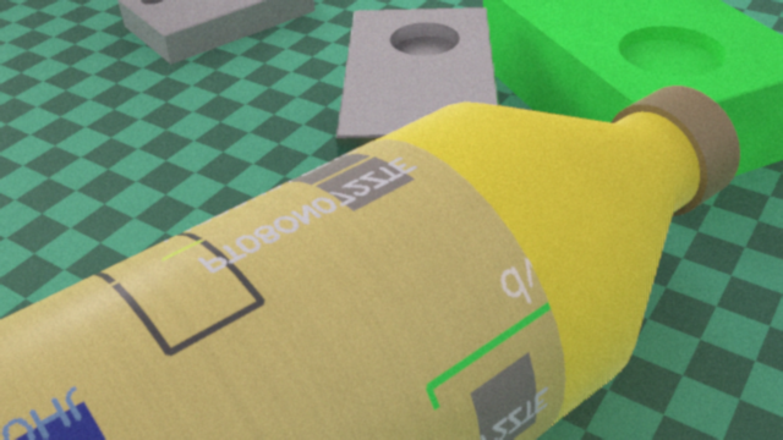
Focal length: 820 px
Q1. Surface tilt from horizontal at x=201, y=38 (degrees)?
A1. 90

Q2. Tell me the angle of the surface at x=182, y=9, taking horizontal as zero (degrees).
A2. 0

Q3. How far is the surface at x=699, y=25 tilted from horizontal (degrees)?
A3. 1

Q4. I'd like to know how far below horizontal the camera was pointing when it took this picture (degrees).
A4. 40

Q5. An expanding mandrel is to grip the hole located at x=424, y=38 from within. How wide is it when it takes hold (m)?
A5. 0.02

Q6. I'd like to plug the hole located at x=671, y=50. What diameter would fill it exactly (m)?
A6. 0.03

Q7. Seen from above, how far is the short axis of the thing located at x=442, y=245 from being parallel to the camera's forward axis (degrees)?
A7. 38

